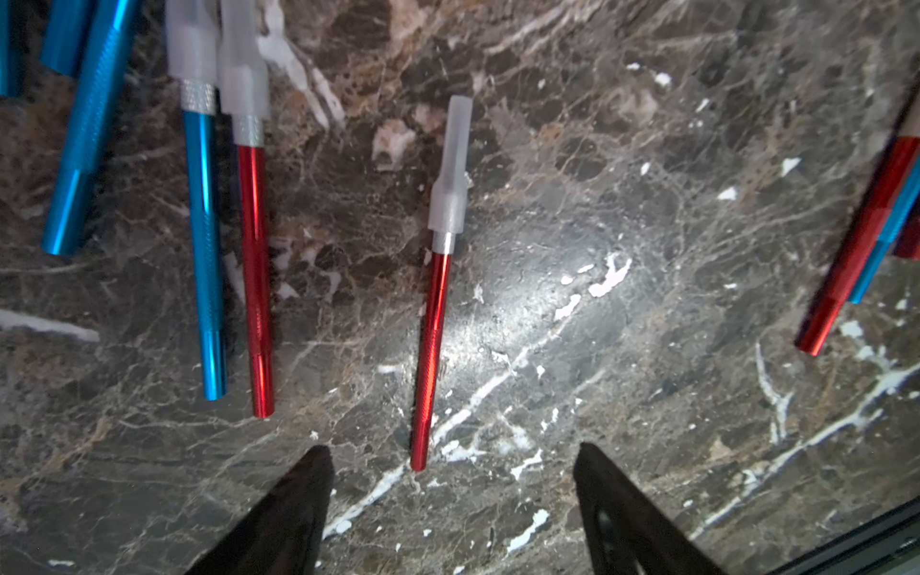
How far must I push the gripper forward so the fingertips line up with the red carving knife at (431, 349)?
4.1 cm
